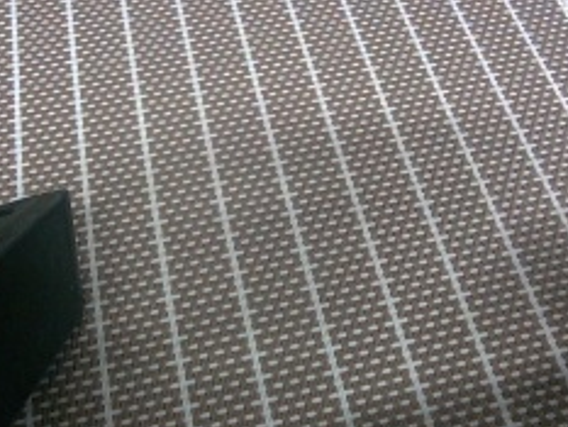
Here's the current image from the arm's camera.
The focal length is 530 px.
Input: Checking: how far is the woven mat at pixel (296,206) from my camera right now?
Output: Around 10.4 cm.
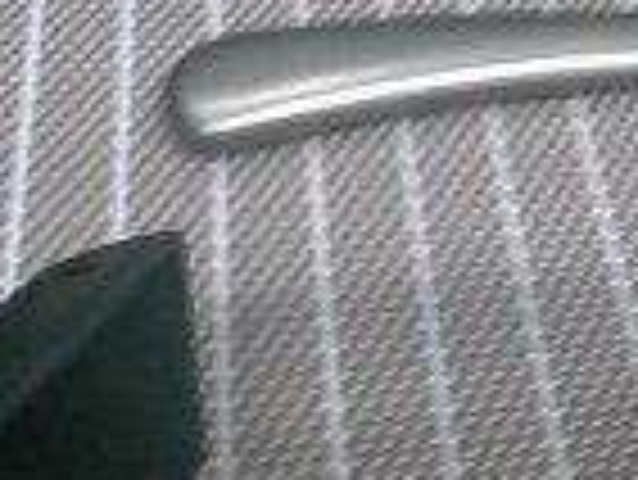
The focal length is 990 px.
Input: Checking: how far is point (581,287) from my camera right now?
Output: Around 12.5 cm.
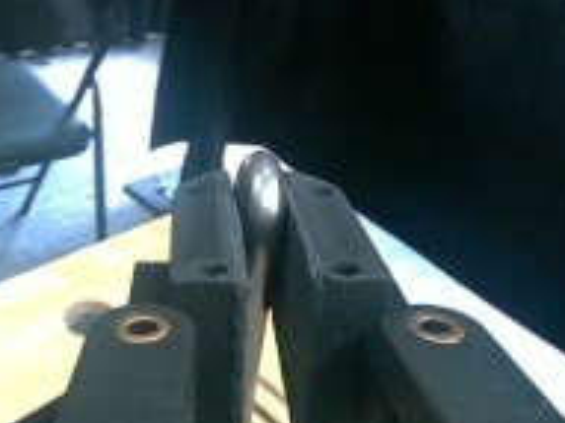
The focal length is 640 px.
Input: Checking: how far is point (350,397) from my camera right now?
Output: Around 8.3 cm.
